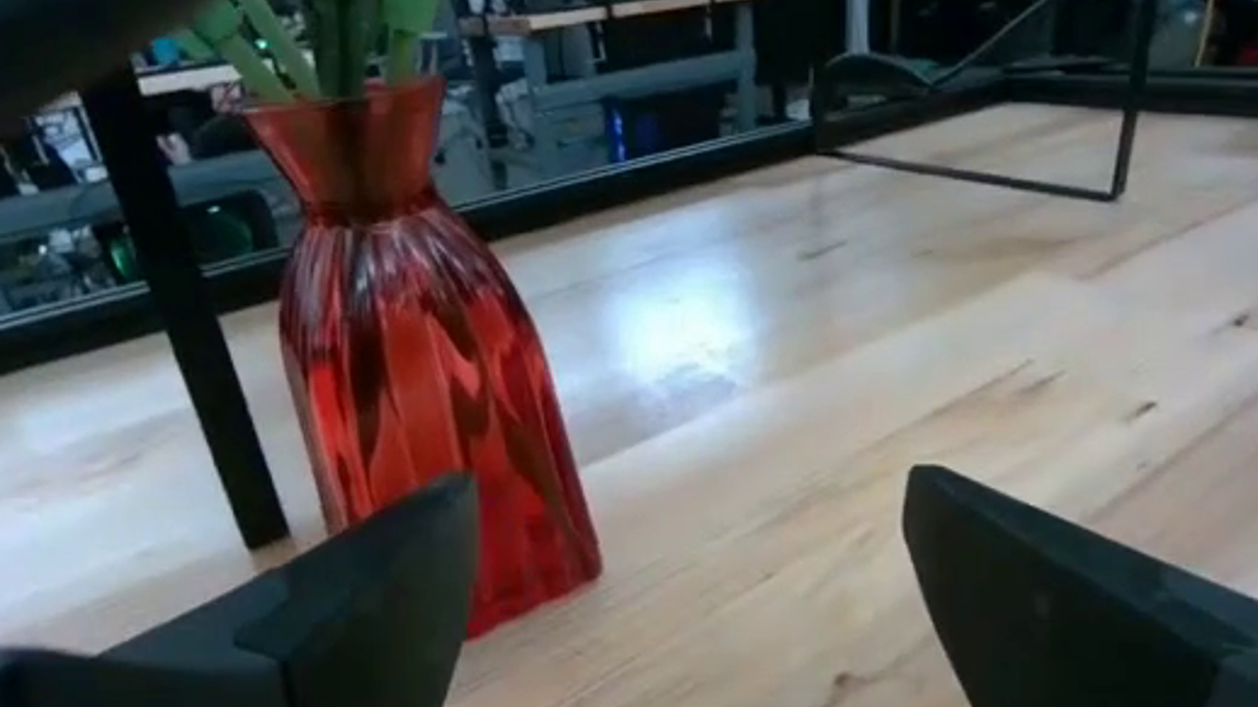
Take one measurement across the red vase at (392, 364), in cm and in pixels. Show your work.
Real size: about 4.7 cm
Endpoints: (292, 392), (533, 325)
Size in pixels = sqrt((533 - 292)^2 + (392 - 325)^2) = 250 px
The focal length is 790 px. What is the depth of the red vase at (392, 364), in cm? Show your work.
Depth = focal length * real size / size in pixels = 790 * 4.7 / 250 = 14.9 cm
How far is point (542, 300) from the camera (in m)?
0.34
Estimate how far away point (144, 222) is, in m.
0.16
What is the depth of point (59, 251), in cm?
250.4
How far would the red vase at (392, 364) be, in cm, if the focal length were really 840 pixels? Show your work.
Depth = focal length * real size / size in pixels = 840 * 4.7 / 250 = 15.8 cm
